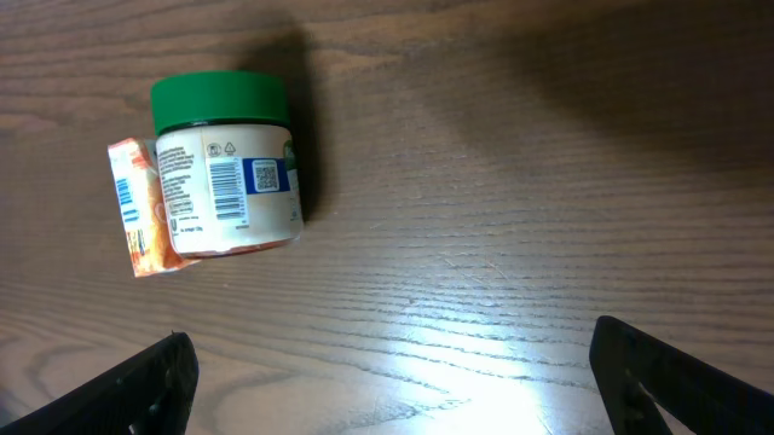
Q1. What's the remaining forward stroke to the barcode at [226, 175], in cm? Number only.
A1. 9.8

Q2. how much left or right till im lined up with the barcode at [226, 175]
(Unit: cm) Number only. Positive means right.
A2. -7.2

